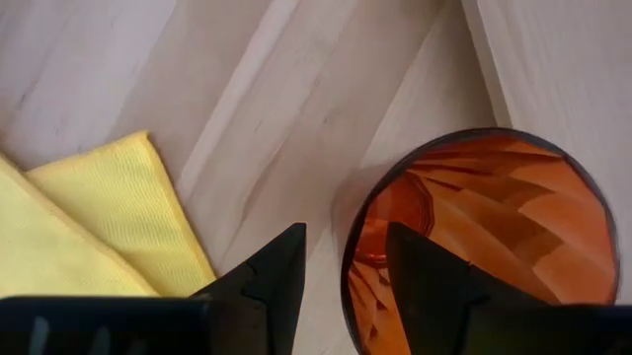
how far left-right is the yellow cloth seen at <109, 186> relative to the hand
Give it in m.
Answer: 0.133 m left
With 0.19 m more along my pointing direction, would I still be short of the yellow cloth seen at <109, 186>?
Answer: no
